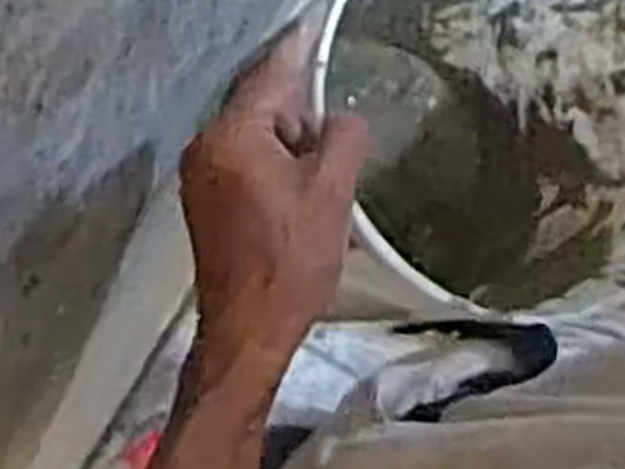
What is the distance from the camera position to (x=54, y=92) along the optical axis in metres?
0.65

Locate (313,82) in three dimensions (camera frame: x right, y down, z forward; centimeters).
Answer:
(0.0, -7.3, 59.4)

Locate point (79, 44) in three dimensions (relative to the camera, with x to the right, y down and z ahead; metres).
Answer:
(-0.119, -0.097, 0.635)

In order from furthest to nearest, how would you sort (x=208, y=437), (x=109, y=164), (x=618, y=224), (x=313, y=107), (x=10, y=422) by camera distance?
(x=10, y=422), (x=109, y=164), (x=618, y=224), (x=313, y=107), (x=208, y=437)

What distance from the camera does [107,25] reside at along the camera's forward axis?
2.163 feet

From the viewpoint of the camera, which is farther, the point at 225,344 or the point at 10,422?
the point at 10,422

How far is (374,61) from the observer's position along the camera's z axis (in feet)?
2.81

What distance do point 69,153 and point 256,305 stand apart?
0.24 meters

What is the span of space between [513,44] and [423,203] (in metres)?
0.15

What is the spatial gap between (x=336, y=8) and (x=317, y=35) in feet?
0.07

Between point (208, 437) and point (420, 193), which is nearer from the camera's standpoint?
point (208, 437)

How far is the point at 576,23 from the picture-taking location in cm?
74.9

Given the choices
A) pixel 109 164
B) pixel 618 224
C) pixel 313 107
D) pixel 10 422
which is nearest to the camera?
pixel 313 107

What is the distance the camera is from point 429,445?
1.438 ft

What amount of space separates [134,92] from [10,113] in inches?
7.54

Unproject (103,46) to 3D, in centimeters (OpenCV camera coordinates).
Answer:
(-11.3, -10.2, 67.3)

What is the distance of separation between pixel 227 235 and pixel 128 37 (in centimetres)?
20.3

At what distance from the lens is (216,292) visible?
550 mm

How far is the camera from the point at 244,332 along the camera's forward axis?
54.4 cm

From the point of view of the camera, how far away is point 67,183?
0.77 metres

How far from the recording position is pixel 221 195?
0.55 meters

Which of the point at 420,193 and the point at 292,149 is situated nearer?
the point at 292,149
